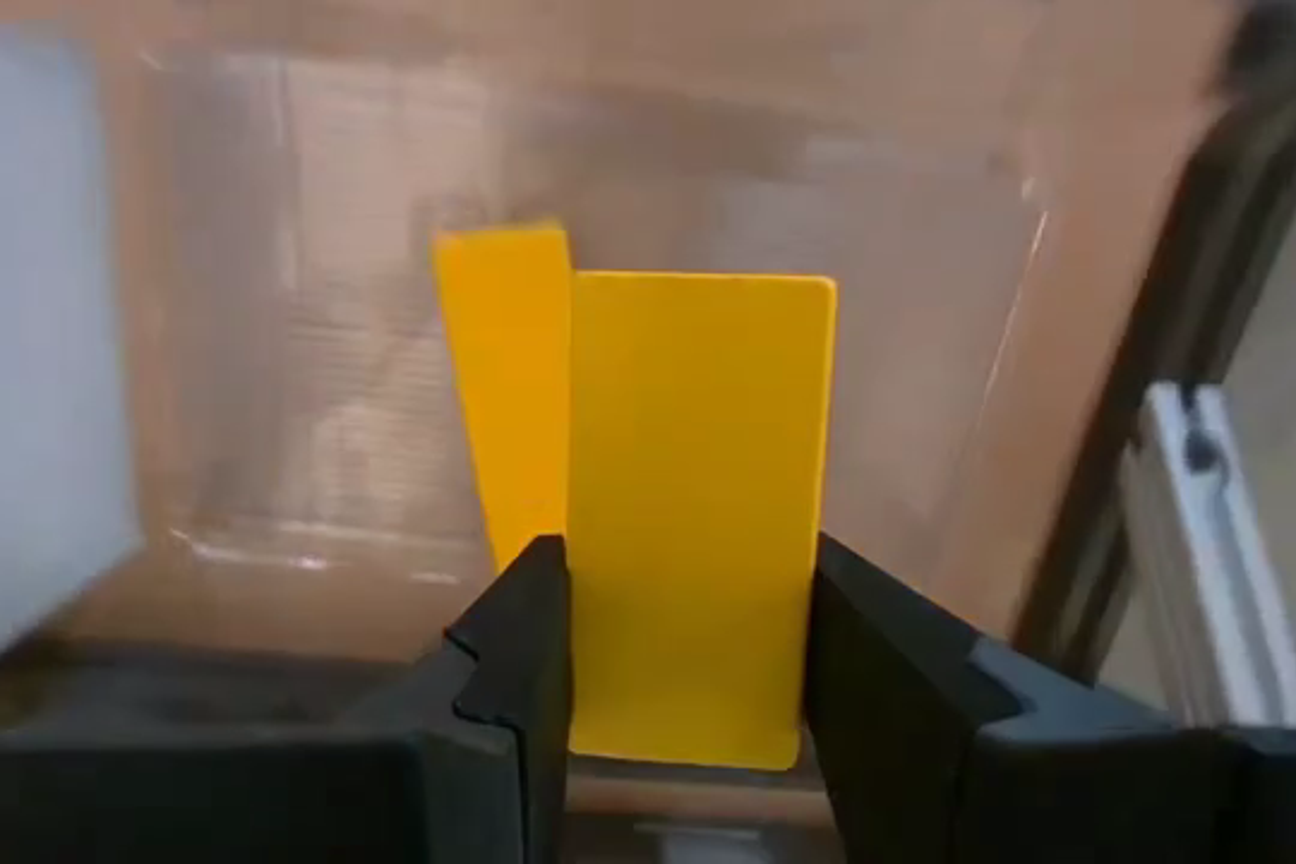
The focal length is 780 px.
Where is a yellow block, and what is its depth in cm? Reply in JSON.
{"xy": [699, 368], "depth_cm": 8.7}
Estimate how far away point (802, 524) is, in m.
0.088
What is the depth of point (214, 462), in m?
0.206
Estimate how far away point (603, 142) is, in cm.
18.8
